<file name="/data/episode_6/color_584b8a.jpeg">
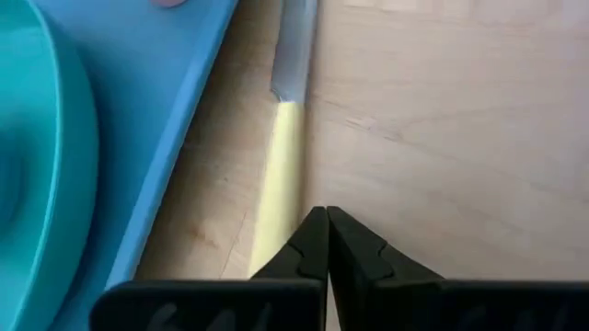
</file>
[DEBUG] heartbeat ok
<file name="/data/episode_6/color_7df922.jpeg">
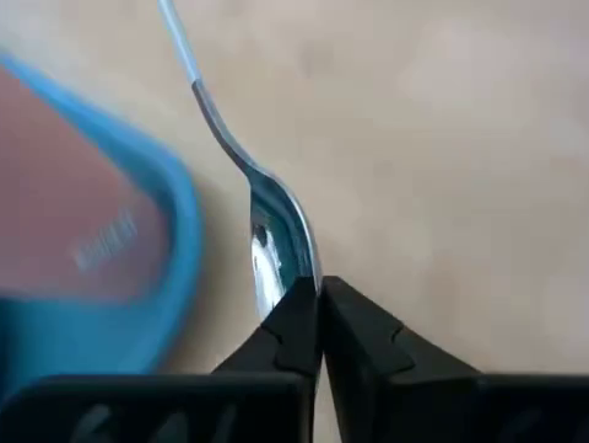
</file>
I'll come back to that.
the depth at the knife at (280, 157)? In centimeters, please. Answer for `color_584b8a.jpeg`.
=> 10 cm
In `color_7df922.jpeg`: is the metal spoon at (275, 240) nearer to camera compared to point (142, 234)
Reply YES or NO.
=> YES
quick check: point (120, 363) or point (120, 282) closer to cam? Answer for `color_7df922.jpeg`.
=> point (120, 282)
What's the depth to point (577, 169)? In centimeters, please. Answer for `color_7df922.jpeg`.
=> 13 cm
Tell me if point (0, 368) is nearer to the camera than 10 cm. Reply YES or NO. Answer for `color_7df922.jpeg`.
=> NO
